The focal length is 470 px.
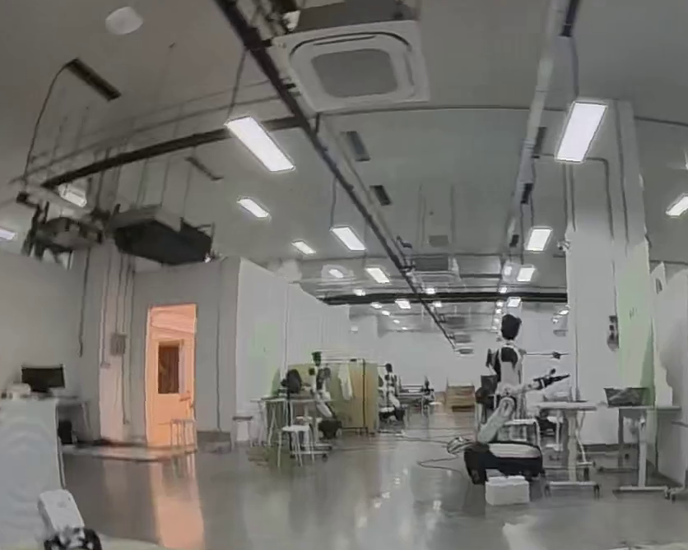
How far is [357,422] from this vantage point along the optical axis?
273.73 inches

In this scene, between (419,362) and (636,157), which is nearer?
(636,157)

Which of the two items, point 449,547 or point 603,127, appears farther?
point 603,127

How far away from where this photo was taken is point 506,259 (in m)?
7.436

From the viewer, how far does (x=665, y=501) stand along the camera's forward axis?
2.480 m

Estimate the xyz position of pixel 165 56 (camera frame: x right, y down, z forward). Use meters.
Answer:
(-2.397, -2.817, 5.546)

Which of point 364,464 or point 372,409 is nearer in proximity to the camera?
point 364,464

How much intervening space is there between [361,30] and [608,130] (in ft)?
14.795

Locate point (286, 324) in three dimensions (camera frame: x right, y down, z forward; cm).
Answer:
(-95.7, 78.0, 785.4)

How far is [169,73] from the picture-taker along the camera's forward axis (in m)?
5.798

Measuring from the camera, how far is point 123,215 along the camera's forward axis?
685.3 cm

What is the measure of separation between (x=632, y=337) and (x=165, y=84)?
20.919ft

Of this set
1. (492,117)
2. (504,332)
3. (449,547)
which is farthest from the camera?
(492,117)

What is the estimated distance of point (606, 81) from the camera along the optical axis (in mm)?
5261

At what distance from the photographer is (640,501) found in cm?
260.2

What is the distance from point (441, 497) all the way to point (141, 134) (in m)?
6.616

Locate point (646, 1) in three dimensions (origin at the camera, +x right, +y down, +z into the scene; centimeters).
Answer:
(271.1, -311.2, 375.5)

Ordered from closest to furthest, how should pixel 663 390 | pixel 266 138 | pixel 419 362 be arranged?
pixel 663 390, pixel 266 138, pixel 419 362

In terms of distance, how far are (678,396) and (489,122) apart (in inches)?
191.59

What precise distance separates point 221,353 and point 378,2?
544.8 centimetres

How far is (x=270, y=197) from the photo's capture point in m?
8.386

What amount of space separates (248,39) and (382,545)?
380.0 cm

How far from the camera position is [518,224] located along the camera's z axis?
732.3cm
